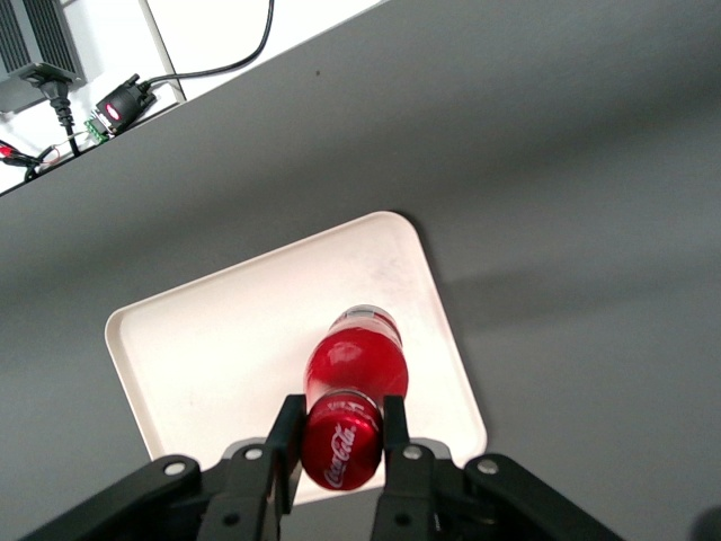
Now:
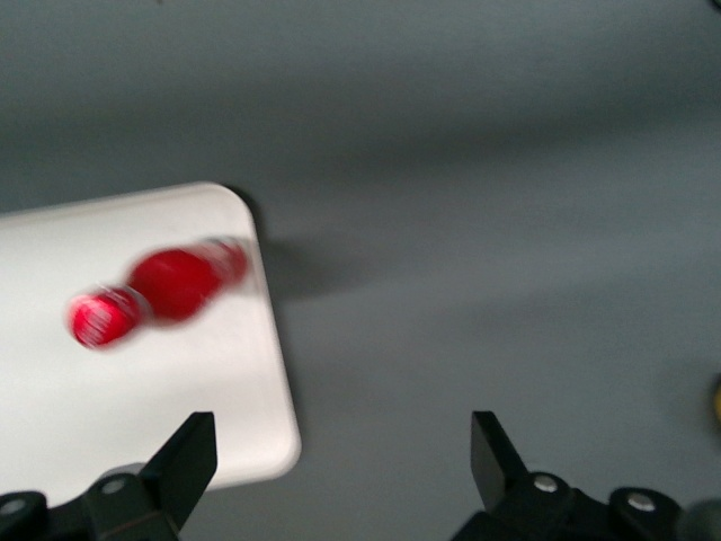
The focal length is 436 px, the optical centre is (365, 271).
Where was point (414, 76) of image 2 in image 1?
[546, 77]
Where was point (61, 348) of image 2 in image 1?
[278, 366]
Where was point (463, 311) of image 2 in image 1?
[635, 290]
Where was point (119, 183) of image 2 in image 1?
[306, 225]
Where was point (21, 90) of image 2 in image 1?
[230, 169]
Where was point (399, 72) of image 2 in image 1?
[531, 77]
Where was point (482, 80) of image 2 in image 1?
[617, 63]
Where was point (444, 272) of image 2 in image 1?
[608, 254]
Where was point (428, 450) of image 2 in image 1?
[620, 433]
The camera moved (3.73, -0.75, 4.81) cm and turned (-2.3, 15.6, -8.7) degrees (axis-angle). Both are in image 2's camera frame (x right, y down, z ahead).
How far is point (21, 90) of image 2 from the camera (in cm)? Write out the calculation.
Same point in image 1: (230, 169)
Lens distortion: small
Corrected for the turn = (230, 169) rotated by (2.3, -15.6, 8.7) degrees = (104, 104)
Shift in x = 104 - 21 = 83 px
Pixels from centre = 104 - 365 = -261 px
Depth = (focal length * move right - pixels from centre * move ahead) / shift = (436 * 3.73 - (-261) * 4.81) / 83 = (1626.28 - (-1255.41)) / 83 = 2881.69 / 83 = 34.7 cm
